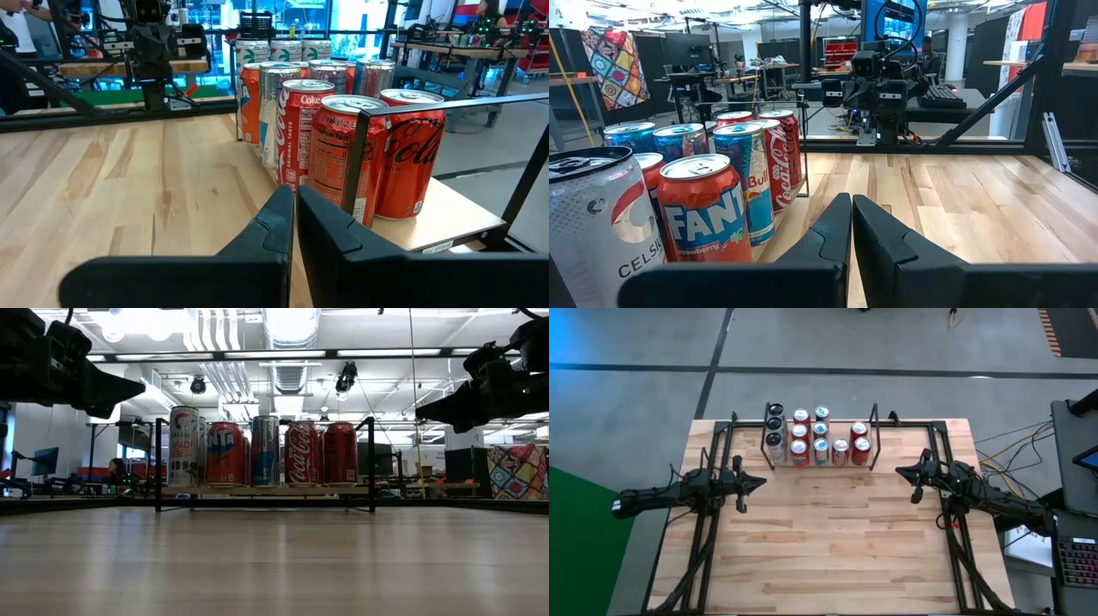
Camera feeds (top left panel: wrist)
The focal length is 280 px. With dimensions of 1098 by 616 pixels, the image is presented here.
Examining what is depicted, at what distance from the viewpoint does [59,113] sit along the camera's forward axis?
646 mm

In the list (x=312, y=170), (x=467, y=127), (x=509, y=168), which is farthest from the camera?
(x=467, y=127)

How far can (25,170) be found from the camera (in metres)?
0.423

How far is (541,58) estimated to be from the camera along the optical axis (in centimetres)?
401.9

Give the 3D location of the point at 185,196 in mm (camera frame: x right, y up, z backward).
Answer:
(-117, -61, -374)

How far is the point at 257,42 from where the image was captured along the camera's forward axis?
1.538ft

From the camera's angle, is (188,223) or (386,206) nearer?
(386,206)

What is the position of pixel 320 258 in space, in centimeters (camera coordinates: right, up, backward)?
(1.2, -2.8, -7.2)

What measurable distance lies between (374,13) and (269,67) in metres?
4.425

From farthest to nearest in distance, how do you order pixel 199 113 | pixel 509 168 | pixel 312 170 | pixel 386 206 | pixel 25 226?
pixel 509 168 > pixel 199 113 > pixel 25 226 > pixel 386 206 > pixel 312 170

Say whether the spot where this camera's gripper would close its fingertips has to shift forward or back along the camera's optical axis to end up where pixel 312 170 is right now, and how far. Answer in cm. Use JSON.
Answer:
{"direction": "forward", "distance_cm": 15.9}

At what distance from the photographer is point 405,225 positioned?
0.292 m

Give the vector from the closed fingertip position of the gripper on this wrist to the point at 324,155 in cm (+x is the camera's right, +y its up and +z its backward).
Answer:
(3.4, 1.5, -13.8)

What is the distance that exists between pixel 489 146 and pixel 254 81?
9.180 feet

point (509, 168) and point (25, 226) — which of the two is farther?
point (509, 168)

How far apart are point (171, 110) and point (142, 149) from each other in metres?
0.203

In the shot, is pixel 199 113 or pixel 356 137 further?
pixel 199 113

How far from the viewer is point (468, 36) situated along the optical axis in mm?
2722

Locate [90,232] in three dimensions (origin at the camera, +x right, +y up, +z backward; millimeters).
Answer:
(-206, -92, -311)

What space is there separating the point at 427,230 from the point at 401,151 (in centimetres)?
9.4

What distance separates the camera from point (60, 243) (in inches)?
11.66

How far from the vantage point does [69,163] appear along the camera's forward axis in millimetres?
447

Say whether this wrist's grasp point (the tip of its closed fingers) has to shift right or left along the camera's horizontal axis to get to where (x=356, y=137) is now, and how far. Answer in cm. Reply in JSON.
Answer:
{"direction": "right", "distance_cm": 5.5}

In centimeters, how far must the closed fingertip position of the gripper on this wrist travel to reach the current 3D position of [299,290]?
17.8

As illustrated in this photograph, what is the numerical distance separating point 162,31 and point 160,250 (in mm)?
400

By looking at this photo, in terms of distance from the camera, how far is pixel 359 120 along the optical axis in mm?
212

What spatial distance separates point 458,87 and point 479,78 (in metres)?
0.396
